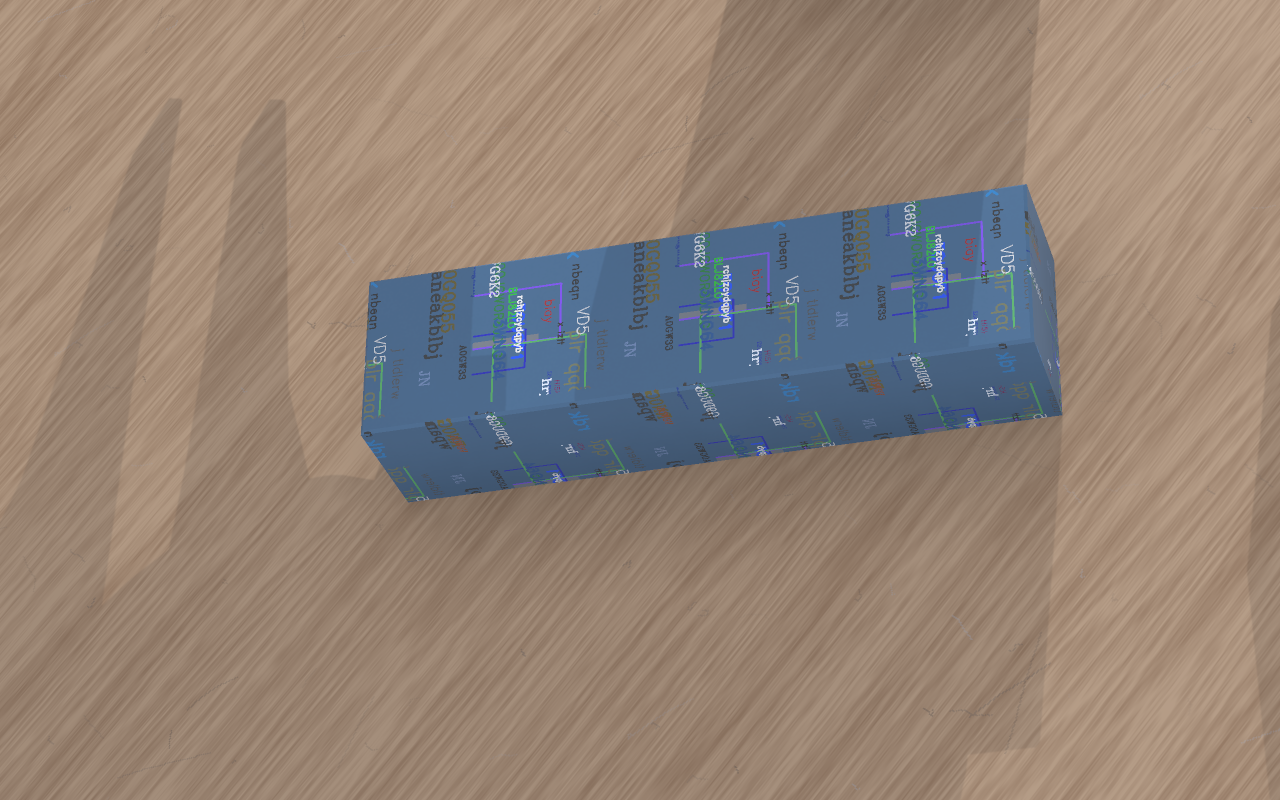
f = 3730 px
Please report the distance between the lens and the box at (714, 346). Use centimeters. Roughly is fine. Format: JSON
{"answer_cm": 95}

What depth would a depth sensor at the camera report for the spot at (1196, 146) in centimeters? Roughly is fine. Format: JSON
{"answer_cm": 98}

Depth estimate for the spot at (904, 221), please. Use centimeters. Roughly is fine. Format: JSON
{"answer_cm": 95}

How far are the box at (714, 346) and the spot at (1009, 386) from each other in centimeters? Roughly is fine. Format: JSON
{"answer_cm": 8}

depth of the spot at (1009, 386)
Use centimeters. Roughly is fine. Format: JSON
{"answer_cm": 94}

